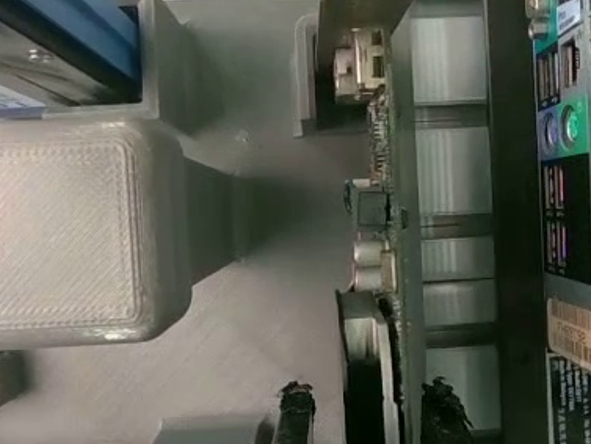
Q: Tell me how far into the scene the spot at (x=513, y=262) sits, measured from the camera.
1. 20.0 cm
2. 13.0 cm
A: 1
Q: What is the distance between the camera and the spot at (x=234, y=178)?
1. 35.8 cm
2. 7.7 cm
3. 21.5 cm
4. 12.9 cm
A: 3
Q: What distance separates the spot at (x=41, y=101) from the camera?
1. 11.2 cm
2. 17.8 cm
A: 2
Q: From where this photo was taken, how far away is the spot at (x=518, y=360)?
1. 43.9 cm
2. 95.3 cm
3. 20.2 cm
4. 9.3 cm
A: 3
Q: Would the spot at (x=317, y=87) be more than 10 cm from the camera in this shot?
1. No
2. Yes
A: 2
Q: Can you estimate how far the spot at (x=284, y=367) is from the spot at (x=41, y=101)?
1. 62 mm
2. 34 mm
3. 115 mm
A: 3
